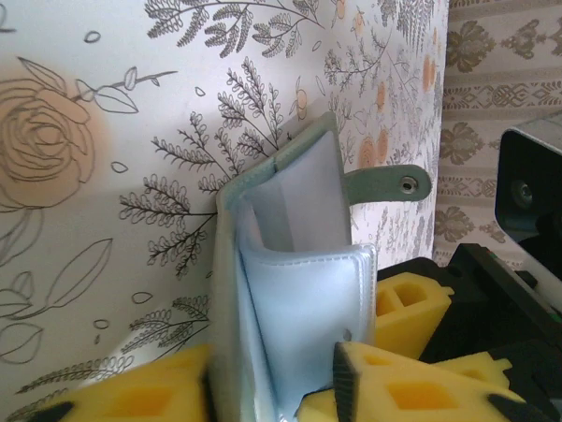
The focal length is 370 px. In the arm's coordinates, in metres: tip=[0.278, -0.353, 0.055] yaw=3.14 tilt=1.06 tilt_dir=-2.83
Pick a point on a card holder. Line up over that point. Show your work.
Card holder: pixel (293, 215)
Where the gripper would land: (169, 325)
Gap right in the image: about 0.047 m
Gap up in the image: about 0.029 m
Image right, in the arm's axes = (cos(yaw), sin(yaw)) = (cos(3.14), sin(3.14)) = (-1.000, 0.002)
Image up, in the arm's axes = (-sin(yaw), cos(yaw)) = (-0.002, -1.000)
Move = gap right * image right + gap up * image up = 0.047 * (-1.000, 0.002) + 0.029 * (-0.002, -1.000) = (-0.047, -0.029) m
Goal = tip + move = (0.278, -0.353) + (-0.047, -0.029) = (0.231, -0.382) m
Distance to move = sqrt((-0.047)^2 + (-0.029)^2) = 0.055 m
Lined up before the move (within 0.02 m)? 0.055 >= 0.02, so no
